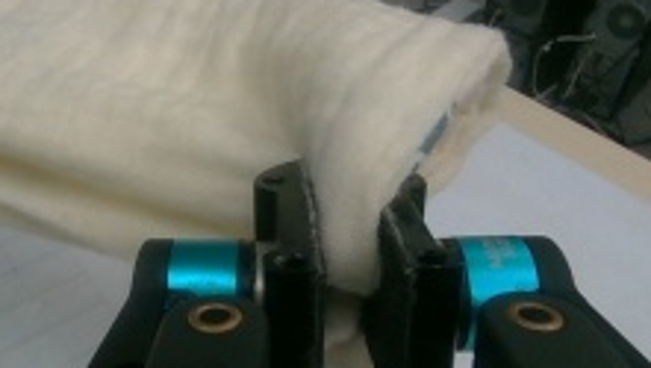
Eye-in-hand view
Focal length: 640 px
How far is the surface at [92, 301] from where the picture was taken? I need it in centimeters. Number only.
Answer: 26.2
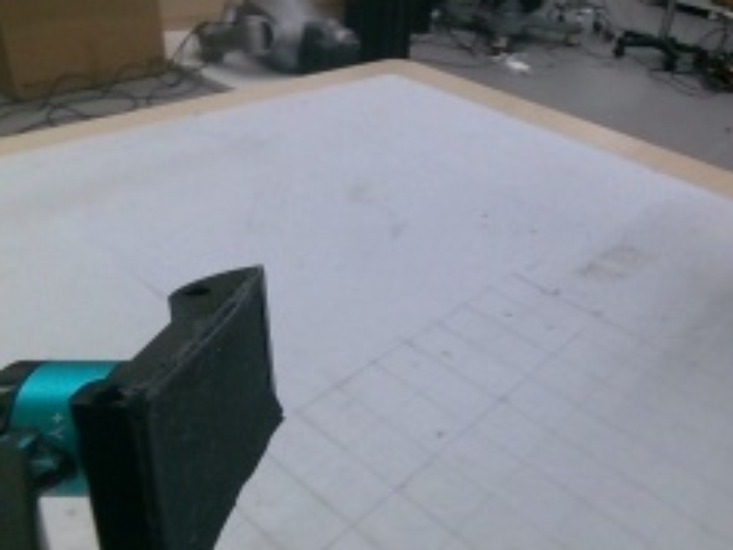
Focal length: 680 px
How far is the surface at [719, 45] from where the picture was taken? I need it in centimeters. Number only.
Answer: 326.8
